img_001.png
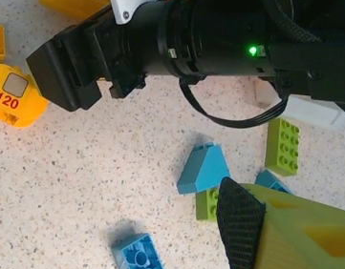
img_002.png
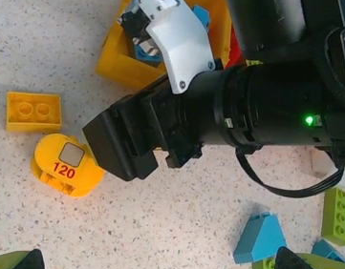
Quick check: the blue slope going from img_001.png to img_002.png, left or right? right
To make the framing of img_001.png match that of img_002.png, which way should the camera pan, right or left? left
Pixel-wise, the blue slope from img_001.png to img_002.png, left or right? right
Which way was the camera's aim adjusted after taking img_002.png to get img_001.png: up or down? down
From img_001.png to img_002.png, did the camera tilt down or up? up
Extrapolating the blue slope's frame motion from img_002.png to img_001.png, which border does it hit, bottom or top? top
